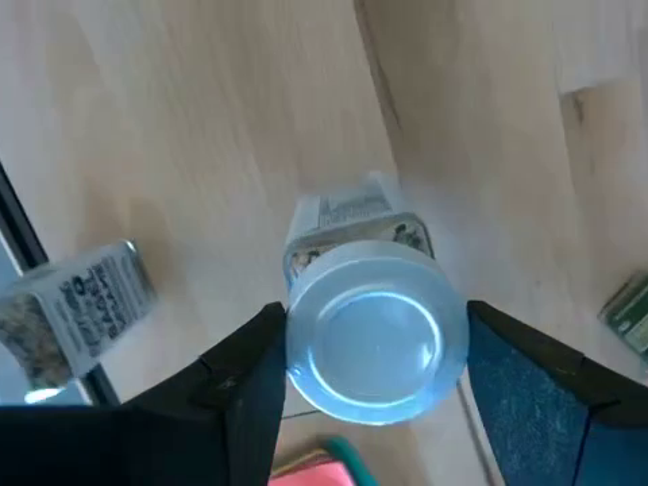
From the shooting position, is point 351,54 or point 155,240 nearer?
point 351,54

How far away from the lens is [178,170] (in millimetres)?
225

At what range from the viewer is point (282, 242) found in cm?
22.9

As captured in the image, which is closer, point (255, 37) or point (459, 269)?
point (255, 37)

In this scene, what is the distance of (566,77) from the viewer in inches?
9.21

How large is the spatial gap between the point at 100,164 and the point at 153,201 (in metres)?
0.032

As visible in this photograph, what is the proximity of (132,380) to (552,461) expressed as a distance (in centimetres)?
25.1

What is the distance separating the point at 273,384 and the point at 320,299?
0.027 metres

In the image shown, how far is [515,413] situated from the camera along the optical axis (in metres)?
0.076

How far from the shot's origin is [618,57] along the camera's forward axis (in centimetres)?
22.9

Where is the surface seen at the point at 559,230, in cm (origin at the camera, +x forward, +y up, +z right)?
(25.7, 0.8, 14.2)

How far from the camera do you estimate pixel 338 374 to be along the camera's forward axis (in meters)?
0.098

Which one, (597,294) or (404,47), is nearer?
(404,47)

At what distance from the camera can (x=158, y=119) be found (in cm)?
21.9

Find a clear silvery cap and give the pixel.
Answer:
[375,335]

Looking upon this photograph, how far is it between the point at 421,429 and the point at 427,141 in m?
0.200

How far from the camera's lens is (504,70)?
23.7 cm

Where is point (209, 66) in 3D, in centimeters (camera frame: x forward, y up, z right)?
(20.9, 8.4, -5.4)
